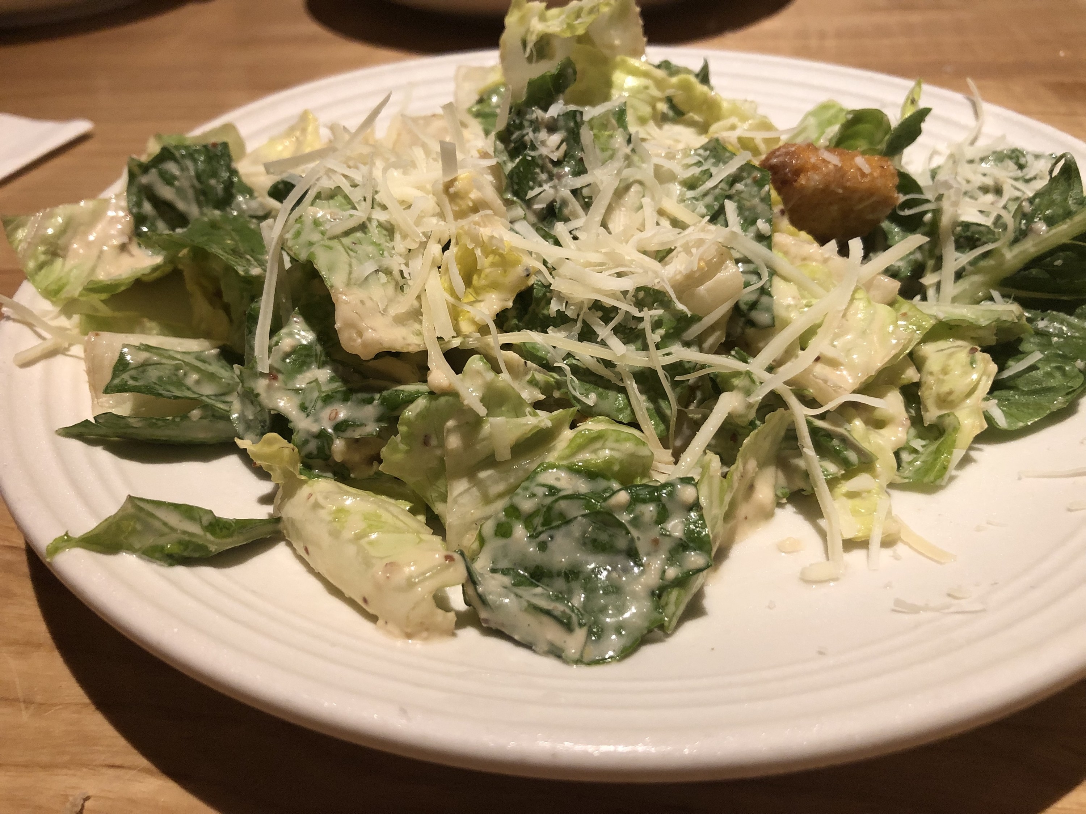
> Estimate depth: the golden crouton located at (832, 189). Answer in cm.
The depth is 25.4 cm.
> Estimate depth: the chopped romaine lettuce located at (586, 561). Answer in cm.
The depth is 19.7 cm.
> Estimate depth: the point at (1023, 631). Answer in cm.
The depth is 17.7 cm.
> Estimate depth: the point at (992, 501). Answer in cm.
The depth is 21.7 cm.
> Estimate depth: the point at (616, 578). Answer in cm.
The depth is 19.6 cm.
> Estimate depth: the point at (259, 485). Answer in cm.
The depth is 22.6 cm.
